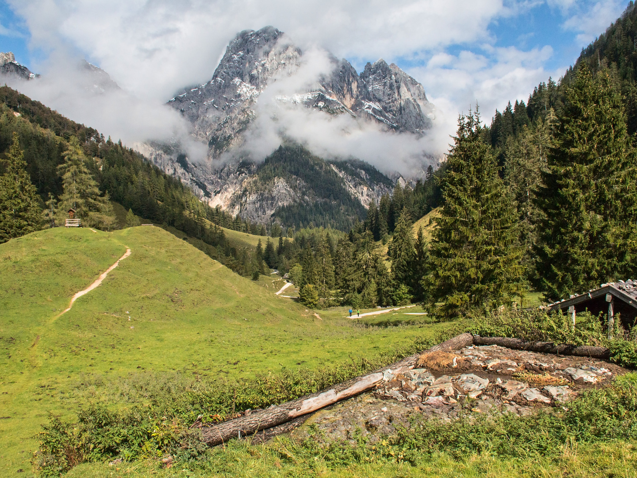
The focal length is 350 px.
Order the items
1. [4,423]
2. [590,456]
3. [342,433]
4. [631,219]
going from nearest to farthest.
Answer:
[590,456]
[342,433]
[4,423]
[631,219]

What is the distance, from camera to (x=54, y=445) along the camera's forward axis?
988 cm

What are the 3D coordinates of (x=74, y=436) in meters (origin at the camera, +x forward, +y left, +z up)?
(10.44, 7.30, -5.91)

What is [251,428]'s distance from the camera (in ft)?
33.2

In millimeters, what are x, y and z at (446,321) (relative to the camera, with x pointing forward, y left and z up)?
(31986, -11647, -7548)

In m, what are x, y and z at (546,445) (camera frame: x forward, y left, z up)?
(7.18, -4.66, -4.23)

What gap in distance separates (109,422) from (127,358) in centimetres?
1470

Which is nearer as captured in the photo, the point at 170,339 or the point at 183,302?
the point at 170,339

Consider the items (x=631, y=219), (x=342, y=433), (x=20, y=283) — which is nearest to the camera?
(x=342, y=433)

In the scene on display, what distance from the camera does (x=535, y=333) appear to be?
1538 cm

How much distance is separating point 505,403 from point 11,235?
67.2m

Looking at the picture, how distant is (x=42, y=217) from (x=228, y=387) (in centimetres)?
6441

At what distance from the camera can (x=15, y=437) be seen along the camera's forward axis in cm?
1334

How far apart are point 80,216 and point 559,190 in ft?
221

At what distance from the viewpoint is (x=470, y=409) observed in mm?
9916

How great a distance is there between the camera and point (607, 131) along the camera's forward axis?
84.6 feet

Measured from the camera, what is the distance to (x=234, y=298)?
43547mm

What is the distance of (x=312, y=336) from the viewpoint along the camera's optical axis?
31.7 meters

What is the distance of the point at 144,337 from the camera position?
1129 inches

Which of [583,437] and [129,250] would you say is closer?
[583,437]

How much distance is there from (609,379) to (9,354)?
30727mm

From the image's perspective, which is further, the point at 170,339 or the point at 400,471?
the point at 170,339

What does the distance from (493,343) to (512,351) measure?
110 cm
